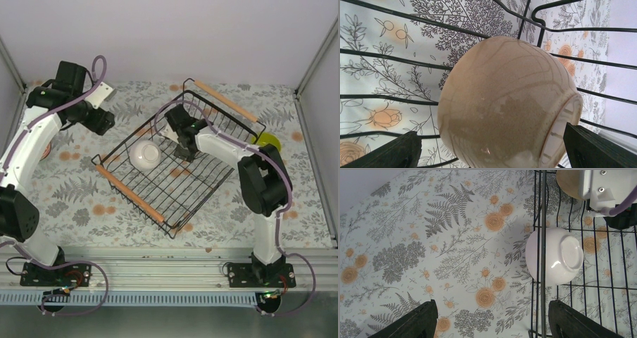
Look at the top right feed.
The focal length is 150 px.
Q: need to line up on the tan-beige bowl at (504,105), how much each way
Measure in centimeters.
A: right by 0.7 centimetres and up by 2.7 centimetres
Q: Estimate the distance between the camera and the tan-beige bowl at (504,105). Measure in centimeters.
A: about 8.1 centimetres
